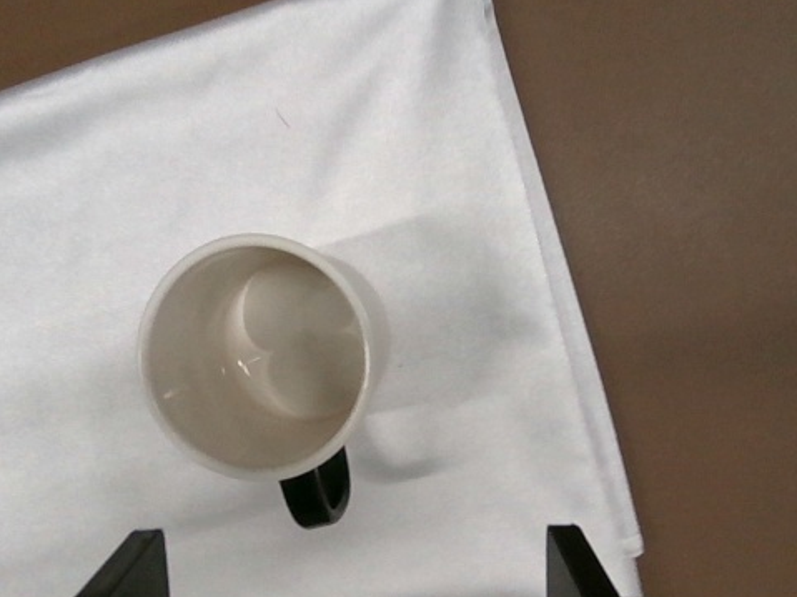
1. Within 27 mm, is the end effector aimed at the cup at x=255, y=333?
no
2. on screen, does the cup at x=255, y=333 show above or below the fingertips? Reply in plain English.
In the picture, the cup at x=255, y=333 is above the fingertips.
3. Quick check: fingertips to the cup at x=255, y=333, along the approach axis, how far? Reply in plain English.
Along the gripper's pointing direction, the cup at x=255, y=333 lies ahead of the fingertips by 172 mm.
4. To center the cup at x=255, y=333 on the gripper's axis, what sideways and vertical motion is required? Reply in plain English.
The sideways and vertical offset from the gripper's axis to the cup at x=255, y=333 is 63 mm to the left and 24 mm up.
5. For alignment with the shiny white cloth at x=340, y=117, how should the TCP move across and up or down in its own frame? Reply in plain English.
The in-plane displacement from the gripper axis to the shiny white cloth at x=340, y=117 amounts to 18 mm to the left and 133 mm up.
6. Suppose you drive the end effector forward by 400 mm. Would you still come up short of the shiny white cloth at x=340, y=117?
no
